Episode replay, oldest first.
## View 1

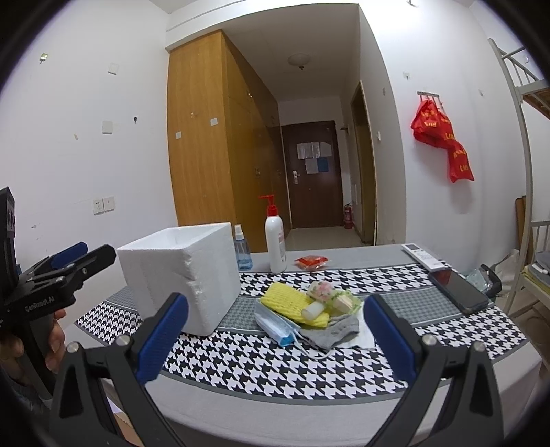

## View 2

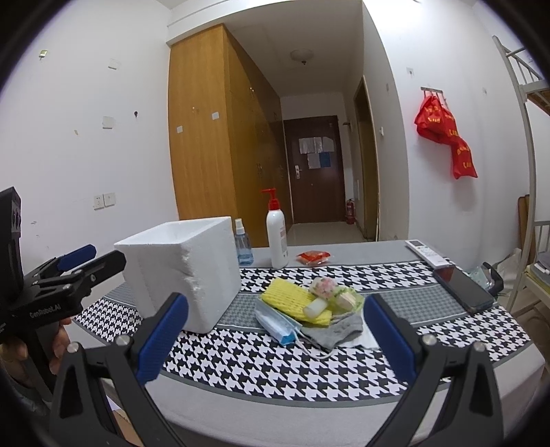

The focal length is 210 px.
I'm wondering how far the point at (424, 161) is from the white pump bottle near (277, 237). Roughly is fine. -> about 1266 millimetres
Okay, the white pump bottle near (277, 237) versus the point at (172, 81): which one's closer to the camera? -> the white pump bottle near (277, 237)
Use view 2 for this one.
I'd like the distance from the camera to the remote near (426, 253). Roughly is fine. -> about 440 millimetres
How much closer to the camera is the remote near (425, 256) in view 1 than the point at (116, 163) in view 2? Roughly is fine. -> 604 millimetres
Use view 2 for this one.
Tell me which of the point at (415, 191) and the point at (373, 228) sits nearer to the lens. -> the point at (415, 191)
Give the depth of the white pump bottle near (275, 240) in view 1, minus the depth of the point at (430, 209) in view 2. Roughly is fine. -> -649 millimetres
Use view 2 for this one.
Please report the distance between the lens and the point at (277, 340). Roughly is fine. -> about 286 millimetres
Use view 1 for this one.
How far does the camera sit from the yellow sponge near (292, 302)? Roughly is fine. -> about 332 millimetres
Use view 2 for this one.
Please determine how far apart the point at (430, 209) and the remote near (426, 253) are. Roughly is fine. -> about 1030 millimetres
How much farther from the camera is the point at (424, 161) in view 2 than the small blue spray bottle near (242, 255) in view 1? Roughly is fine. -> 509 millimetres
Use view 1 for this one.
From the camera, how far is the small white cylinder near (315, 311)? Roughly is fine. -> about 302 millimetres
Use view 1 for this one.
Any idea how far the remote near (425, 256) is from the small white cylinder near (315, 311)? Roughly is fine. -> about 371 millimetres
